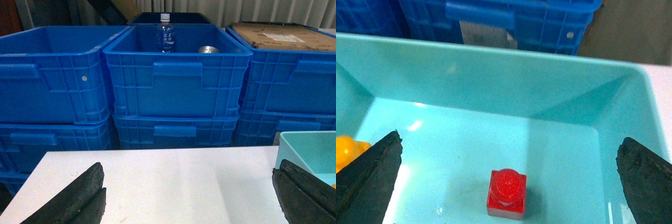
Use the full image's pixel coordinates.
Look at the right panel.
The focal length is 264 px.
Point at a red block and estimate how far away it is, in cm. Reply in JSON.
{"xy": [507, 193], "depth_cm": 20.9}
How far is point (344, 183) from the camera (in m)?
0.072
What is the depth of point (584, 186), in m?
0.263
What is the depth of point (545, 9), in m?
0.362
